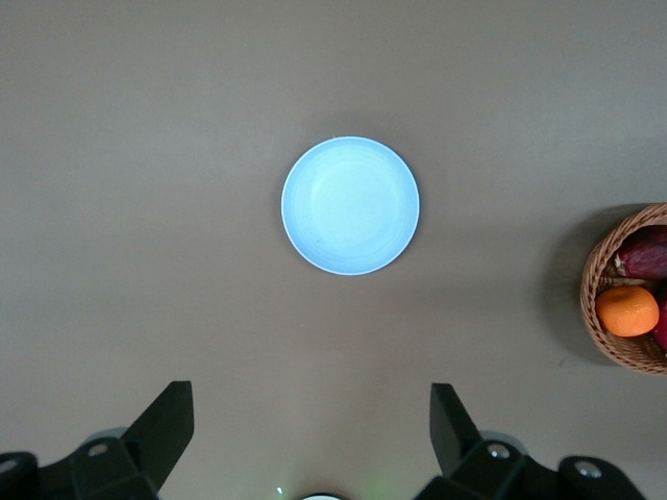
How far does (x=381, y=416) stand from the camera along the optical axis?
66.4cm

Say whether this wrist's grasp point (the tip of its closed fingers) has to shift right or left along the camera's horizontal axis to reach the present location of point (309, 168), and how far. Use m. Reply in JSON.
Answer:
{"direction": "left", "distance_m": 0.030}

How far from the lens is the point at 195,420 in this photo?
686 millimetres

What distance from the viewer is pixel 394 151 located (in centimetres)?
58.9

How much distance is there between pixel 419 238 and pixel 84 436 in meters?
0.671

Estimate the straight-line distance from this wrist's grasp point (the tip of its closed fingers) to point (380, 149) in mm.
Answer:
464

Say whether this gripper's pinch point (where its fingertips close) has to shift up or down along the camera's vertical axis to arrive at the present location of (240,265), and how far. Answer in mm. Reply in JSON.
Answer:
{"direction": "up", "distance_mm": 46}

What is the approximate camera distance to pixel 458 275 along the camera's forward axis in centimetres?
61.6

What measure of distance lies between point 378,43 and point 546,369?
555 mm

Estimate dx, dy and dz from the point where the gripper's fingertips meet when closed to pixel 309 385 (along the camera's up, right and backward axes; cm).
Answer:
(-15.3, -3.5, -49.8)

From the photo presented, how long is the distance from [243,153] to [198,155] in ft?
0.226

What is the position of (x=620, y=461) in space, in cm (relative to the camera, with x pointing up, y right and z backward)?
(-33.8, 46.2, -65.3)

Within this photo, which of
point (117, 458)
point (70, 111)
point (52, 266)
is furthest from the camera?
point (52, 266)

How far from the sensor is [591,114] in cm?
56.4

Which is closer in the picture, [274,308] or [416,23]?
[416,23]

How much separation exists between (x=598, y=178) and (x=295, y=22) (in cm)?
48.8

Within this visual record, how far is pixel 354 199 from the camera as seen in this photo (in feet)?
1.961

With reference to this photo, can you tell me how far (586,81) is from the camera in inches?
21.94

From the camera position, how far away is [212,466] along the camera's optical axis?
700 mm

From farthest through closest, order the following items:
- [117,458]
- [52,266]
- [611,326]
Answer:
[52,266] > [611,326] > [117,458]

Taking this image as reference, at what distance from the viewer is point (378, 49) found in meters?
0.565

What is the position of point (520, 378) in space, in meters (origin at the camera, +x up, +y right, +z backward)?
(-0.198, 0.292, -0.639)

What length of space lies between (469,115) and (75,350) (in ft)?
2.406

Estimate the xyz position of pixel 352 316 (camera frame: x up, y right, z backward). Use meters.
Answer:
(-0.097, 0.025, -0.636)

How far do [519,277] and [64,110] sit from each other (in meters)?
0.735

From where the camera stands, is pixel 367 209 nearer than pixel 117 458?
No

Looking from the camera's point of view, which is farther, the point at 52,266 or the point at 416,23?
the point at 52,266
